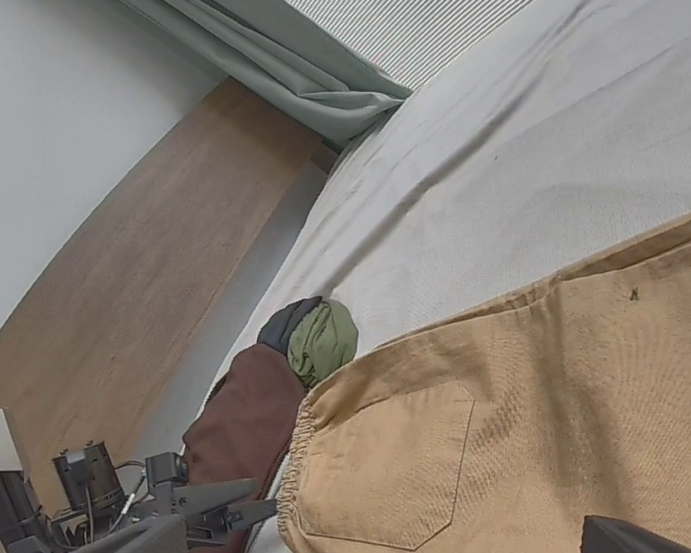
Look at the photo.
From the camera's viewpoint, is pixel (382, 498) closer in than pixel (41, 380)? yes
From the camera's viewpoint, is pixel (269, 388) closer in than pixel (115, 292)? yes
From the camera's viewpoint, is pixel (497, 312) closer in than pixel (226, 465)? yes
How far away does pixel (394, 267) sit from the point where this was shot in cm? 56 centimetres
